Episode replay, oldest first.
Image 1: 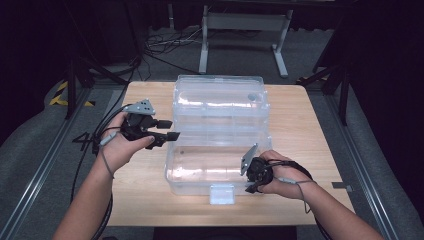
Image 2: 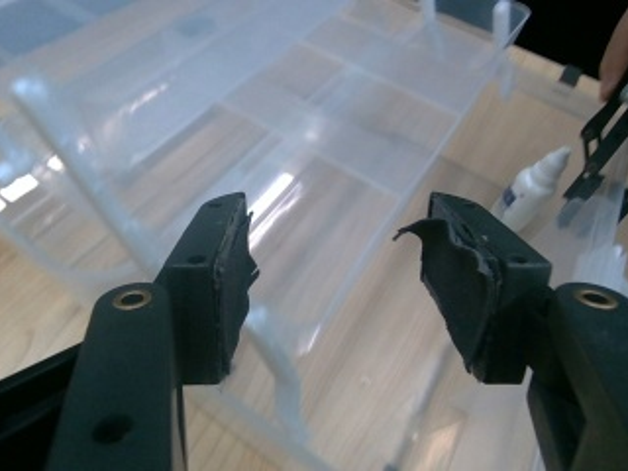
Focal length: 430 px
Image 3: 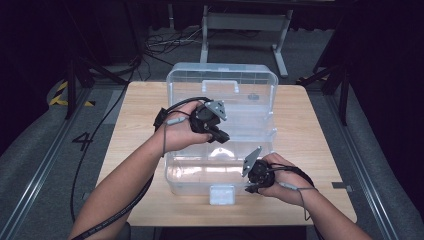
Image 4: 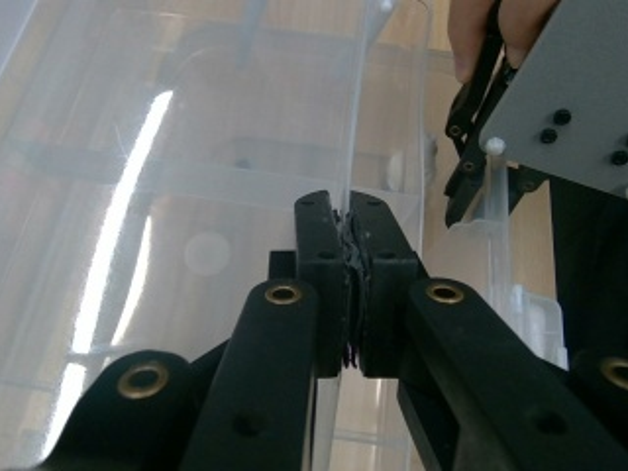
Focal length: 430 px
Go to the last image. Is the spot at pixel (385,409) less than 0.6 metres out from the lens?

yes

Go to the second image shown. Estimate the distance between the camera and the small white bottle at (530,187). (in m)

0.328 metres

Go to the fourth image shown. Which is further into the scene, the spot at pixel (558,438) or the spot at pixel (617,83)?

the spot at pixel (617,83)

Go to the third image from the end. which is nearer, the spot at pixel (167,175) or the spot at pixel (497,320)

the spot at pixel (497,320)

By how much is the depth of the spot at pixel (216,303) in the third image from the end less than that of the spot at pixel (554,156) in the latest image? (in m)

0.060 metres

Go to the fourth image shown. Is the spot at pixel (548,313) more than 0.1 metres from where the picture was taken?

yes

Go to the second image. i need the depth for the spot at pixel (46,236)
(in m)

0.305 metres

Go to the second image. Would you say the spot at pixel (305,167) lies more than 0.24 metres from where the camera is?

yes

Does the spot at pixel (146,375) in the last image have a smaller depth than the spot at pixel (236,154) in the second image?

yes

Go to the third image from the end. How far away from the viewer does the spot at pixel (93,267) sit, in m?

0.297 metres

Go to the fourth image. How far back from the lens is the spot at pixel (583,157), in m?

0.137 metres

